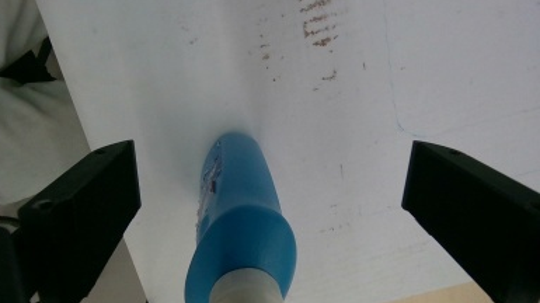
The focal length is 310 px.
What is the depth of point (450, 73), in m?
0.300
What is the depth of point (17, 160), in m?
0.407
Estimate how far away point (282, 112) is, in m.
0.298
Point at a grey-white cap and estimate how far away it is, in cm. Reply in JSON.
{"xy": [243, 288], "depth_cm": 12.0}
